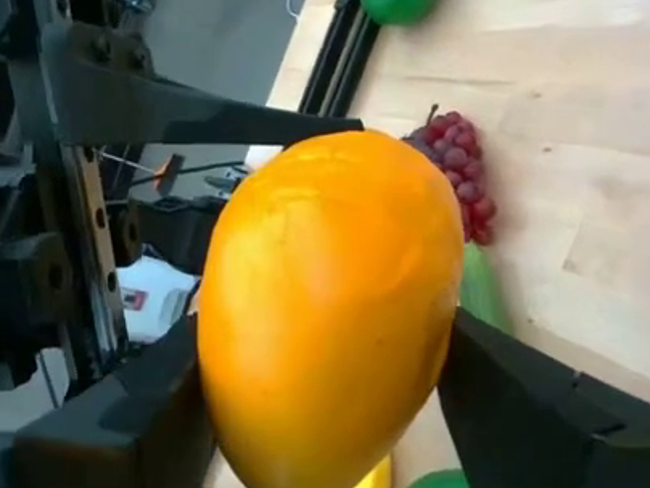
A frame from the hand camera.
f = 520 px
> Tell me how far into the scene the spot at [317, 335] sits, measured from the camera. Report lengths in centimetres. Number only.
7.2
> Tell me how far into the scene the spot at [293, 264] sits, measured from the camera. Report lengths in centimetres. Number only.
7.4
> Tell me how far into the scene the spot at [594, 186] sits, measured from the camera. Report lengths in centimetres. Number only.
40.3
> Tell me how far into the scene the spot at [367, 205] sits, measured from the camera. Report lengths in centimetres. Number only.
7.9
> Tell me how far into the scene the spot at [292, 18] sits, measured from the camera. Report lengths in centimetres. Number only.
236.1
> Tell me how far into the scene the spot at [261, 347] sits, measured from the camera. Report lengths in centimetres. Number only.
7.2
